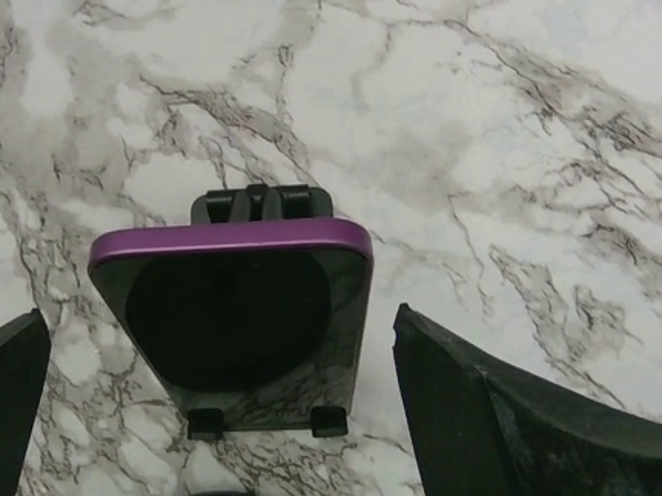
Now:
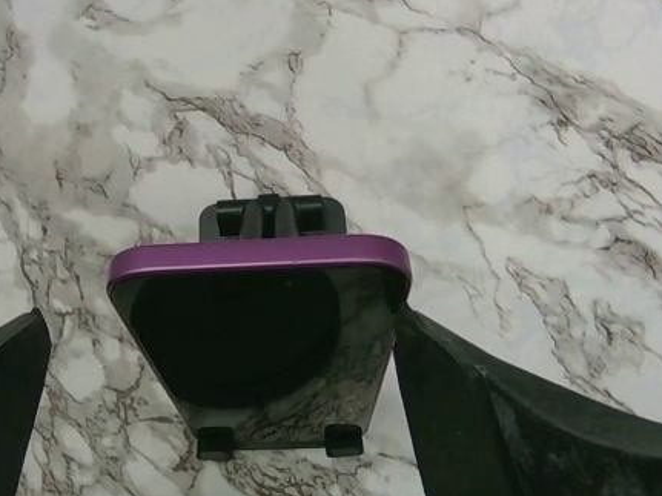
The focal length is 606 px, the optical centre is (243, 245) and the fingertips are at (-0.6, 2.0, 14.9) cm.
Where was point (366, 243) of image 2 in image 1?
[329, 226]
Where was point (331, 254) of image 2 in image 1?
[300, 235]
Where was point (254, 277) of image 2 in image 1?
[236, 262]
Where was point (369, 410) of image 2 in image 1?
[351, 391]
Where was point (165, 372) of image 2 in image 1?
[154, 357]
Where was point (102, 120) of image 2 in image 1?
[97, 113]
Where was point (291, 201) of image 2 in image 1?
[278, 191]
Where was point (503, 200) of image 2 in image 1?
[487, 189]
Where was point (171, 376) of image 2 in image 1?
[161, 362]
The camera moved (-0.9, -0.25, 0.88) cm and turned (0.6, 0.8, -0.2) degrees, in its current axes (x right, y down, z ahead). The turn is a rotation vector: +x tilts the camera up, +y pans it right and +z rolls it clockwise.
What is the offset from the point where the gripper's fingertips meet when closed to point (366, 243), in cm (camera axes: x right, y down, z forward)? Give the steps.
Match in image 1: (329, 226)
Lens distortion: small
Corrected for the turn = (329, 226) rotated by (-0.6, -0.8, 0.2) degrees = (320, 233)
Disparity in x = 320 − 366 = -46 px
Pixels from centre = 320 − 243 = 77 px
Depth = (focal length × move right − pixels from centre × move ahead) / disparity = (606 × (-0.9) − 77 × 0.88) / (-46) = (-545.4 − 67.76) / (-46) = -613.16 / (-46) = 13.3 cm
Right of the camera = (x − centre x) × depth / focal length = (366 − 243) × 13.3 / 606 = 2.7 cm
Down from the camera = (y − centre y) × depth / focal length = (243 − 245) × 13.3 / 606 = 0.0 cm
From the fingertips = (right, down, depth) − fingertips = (2.7, 0.0, 13.3) − (-0.6, 2.0, 14.9) = (3.3, -2.0, -1.6) cm
Would closing now pinch that exact spot? no
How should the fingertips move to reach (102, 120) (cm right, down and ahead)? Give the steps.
Match in image 1: (97, 113)
Lens distortion: small
Corrected for the turn = (97, 113) rotated by (-0.6, -0.8, 0.2) degrees = (89, 119)
Disparity in x = 89 − 102 = -13 px
Pixels from centre = 89 − 243 = -154 px
Depth = (focal length × move right − pixels from centre × move ahead) / disparity = (606 × (-0.9) − (-154) × 0.88) / (-13) = (-545.4 − (-135.52)) / (-13) = -409.88 / (-13) = 31.5 cm
Right of the camera = (x − centre x) × depth / focal length = (102 − 243) × 31.5 / 606 = -7.3 cm
Down from the camera = (y − centre y) × depth / focal length = (120 − 245) × 31.5 / 606 = -6.5 cm
From the fingertips = (right, down, depth) − fingertips = (-7.3, -6.5, 31.5) − (-0.6, 2.0, 14.9) = (-6.7, -8.5, 16.6) cm
Would closing now pinch that exact spot? no
